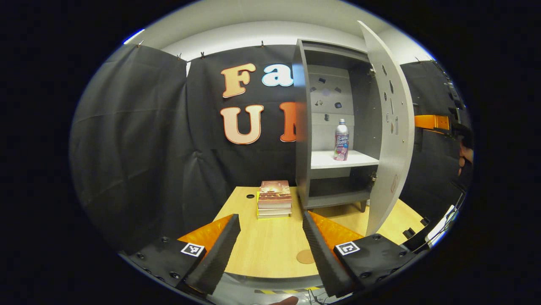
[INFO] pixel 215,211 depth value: 1092 millimetres.
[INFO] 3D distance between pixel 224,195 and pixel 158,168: 657 millimetres.
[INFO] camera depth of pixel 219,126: 1007 millimetres.
